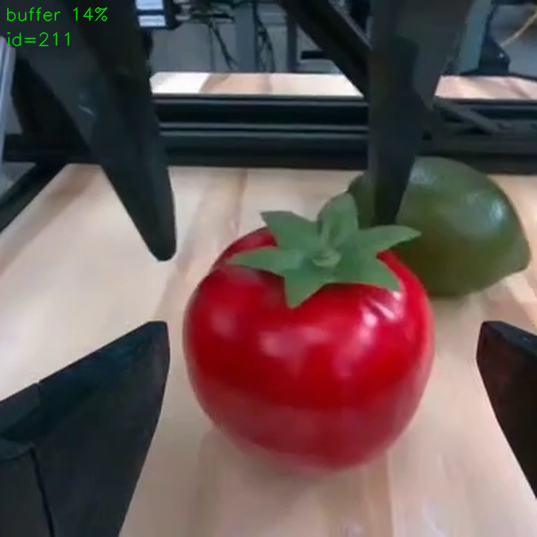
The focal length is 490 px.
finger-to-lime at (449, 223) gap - 9.2 cm
